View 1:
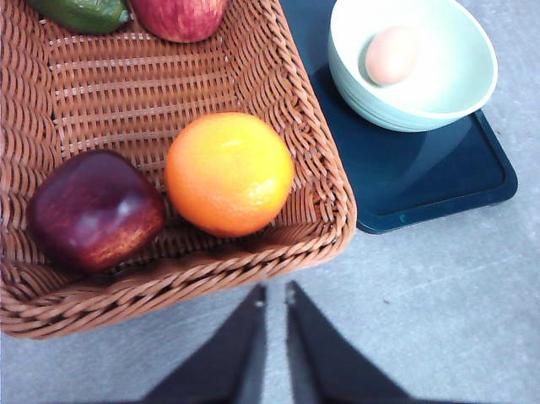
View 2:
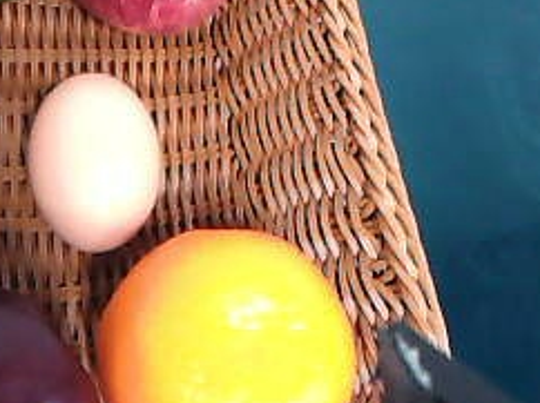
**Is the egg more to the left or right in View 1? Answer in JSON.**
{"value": "right"}

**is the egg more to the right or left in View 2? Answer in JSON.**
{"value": "left"}

